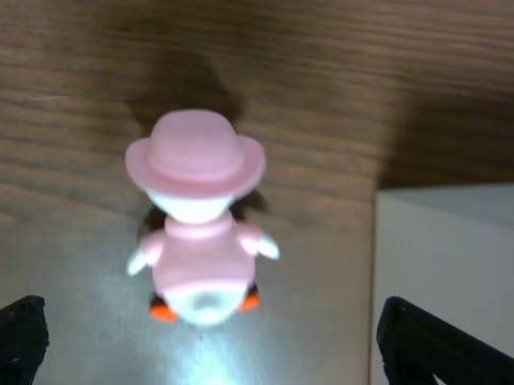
Prompt: Looking at this wrist-camera photo, should the end effector go up or down to be pointed right at the pink-and-white toy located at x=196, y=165?
Response: up

Prompt: What is the remaining forward travel for the fingers to reach the pink-and-white toy? Use cm.
Response: about 6.9 cm

